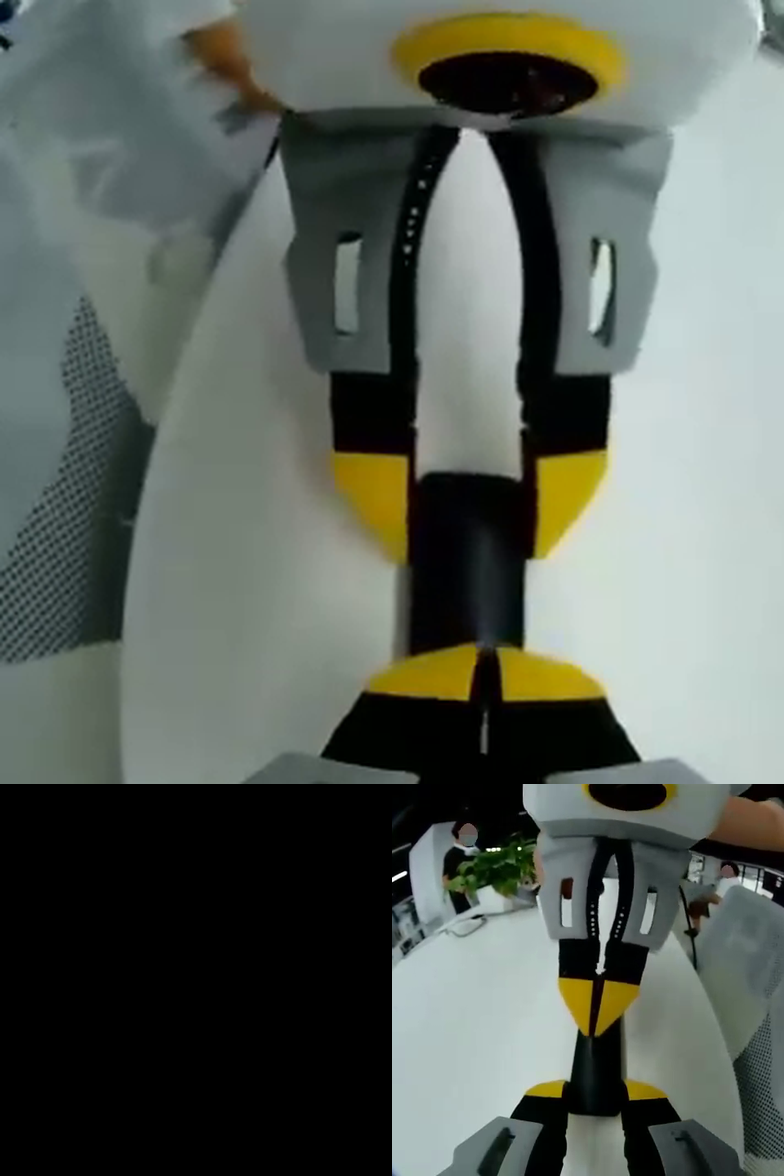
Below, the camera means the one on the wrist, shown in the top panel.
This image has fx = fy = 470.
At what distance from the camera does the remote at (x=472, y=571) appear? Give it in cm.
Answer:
13.6
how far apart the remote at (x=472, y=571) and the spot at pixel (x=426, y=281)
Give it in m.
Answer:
0.126
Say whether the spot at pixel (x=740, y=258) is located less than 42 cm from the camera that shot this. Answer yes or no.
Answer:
yes
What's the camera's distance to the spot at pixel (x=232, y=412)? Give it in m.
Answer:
0.184
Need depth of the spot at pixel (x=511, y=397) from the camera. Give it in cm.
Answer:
17.6
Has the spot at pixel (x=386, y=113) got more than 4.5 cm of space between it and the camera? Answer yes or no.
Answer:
yes
